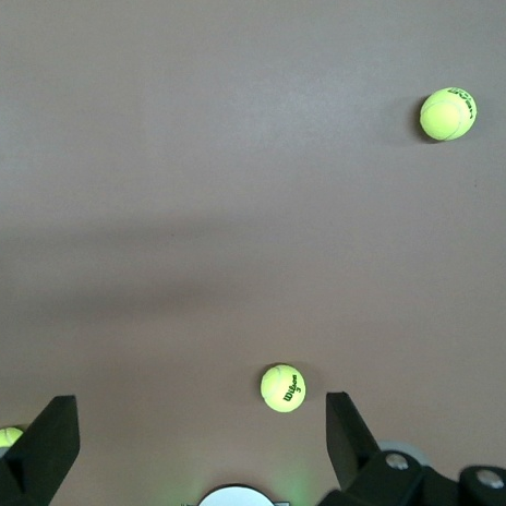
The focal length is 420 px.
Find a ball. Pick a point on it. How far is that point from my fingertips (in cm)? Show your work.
Where the fingertips would meet: pixel (202, 399), depth: about 16.4 cm
Ball: pixel (449, 110), depth: about 53.1 cm
Forward = object depth - fingertip depth = 53.1 - 16.4 = 36.7 cm
Right of the fingertips: about 28.9 cm
Down from the fingertips: about -23.2 cm
Straight-line distance = sqrt(forward^2 + right^2 + down^2) = sqrt(36.7^2 + 28.9^2 + (-23.2)^2) = 52.2 cm
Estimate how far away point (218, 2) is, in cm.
56.0
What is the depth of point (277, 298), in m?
0.650
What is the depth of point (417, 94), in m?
0.579
